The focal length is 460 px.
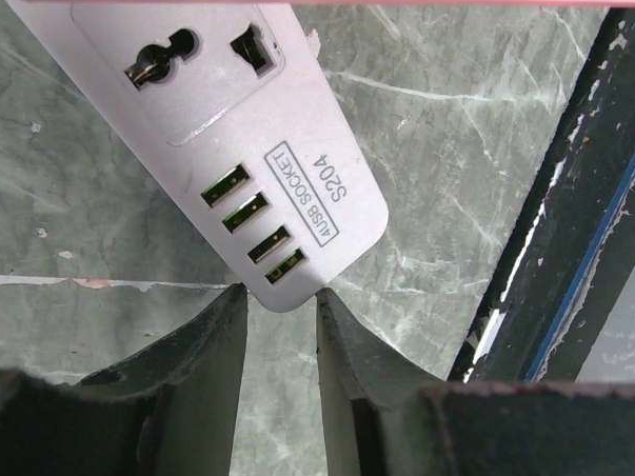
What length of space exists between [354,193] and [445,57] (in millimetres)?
74

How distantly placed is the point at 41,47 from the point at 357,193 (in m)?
0.09

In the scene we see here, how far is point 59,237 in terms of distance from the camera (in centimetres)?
12.6

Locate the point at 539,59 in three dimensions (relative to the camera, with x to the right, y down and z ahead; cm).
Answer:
(9.2, -7.4, 19.2)

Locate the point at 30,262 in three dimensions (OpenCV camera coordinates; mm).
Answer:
(-81, 7, 124)

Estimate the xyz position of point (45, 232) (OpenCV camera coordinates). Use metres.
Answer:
(-0.076, -0.002, 0.123)

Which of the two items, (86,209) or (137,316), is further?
(137,316)

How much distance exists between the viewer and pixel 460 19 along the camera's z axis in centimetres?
16.4

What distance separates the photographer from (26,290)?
0.13 meters

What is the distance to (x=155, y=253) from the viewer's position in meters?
0.14

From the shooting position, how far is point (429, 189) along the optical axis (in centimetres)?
18.9

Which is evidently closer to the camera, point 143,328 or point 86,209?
point 86,209

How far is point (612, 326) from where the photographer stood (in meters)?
0.32

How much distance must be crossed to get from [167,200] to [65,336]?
0.05 metres

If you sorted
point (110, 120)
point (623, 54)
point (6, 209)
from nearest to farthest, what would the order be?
point (110, 120) → point (6, 209) → point (623, 54)

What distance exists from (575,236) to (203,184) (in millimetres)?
225

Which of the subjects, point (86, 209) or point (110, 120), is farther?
point (86, 209)

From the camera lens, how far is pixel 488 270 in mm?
231

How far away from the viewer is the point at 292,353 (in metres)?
0.19

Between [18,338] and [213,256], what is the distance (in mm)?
63

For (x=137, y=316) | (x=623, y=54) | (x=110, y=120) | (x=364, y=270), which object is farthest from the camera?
(x=623, y=54)

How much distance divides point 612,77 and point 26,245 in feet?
0.83

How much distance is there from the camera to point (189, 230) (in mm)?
144
